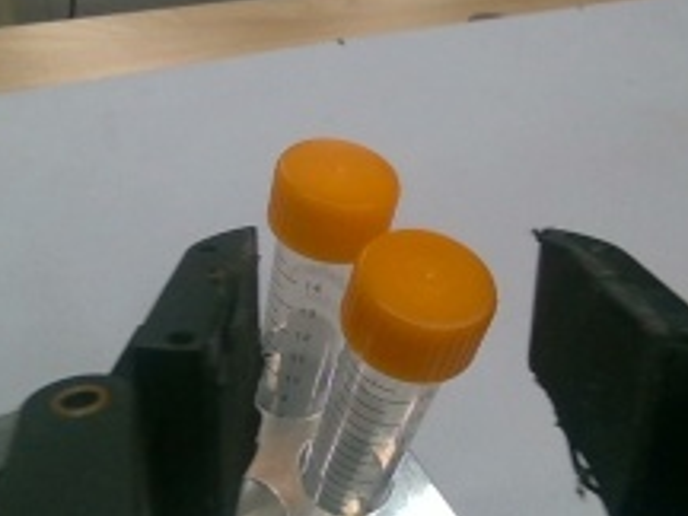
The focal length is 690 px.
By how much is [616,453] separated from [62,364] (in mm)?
191

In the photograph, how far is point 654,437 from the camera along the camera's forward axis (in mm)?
75

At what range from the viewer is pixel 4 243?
0.260 meters

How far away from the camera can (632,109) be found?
409 mm

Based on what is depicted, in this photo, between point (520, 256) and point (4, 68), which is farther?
point (4, 68)

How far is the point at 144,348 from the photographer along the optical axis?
0.075 meters

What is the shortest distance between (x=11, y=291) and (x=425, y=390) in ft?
0.635

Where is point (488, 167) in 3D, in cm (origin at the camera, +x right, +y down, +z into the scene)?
(7.2, -4.5, 34.5)

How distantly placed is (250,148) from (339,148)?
0.706ft

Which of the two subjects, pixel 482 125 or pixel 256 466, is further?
pixel 482 125

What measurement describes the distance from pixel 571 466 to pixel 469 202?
0.443 feet

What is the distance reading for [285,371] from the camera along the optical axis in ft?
0.418

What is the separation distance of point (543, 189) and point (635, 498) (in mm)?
274

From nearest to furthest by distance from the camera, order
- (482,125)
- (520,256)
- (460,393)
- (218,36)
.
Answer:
(460,393)
(520,256)
(482,125)
(218,36)

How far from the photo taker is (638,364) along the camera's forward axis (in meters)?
0.077

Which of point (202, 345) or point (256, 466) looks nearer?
point (202, 345)

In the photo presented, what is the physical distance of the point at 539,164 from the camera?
0.353 meters

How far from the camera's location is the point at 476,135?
364 mm

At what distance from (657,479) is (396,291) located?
0.039 meters

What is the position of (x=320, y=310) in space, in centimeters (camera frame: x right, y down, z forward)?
(-0.4, 0.8, 11.1)

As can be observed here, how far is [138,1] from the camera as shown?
1.769 meters

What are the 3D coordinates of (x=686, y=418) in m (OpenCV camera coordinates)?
(0.037, 0.017, 0.074)

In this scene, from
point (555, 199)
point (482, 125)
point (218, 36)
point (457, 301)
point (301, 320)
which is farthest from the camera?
point (218, 36)
